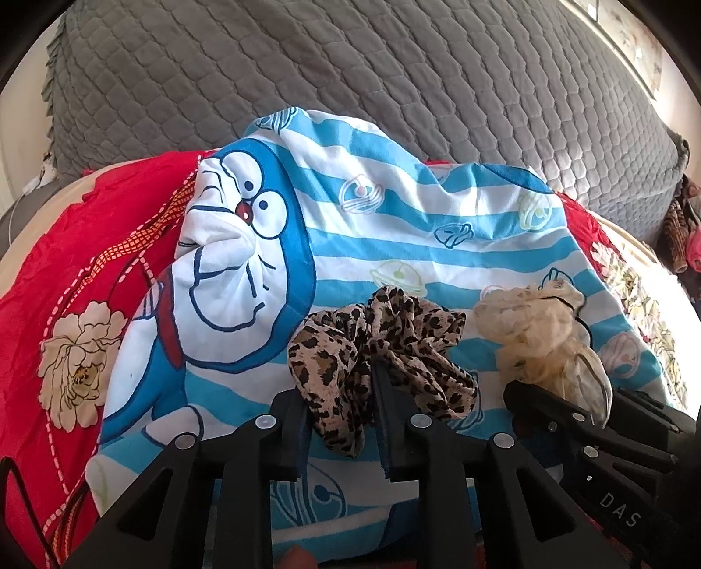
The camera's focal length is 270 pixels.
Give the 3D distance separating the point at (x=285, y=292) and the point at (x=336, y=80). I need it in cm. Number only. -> 35.8
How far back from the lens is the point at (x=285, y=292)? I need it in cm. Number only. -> 17.0
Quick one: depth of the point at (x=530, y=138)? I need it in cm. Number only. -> 37.4
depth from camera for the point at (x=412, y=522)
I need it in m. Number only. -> 0.067
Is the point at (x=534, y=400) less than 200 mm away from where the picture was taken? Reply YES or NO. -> YES
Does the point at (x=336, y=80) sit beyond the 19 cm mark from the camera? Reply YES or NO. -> YES
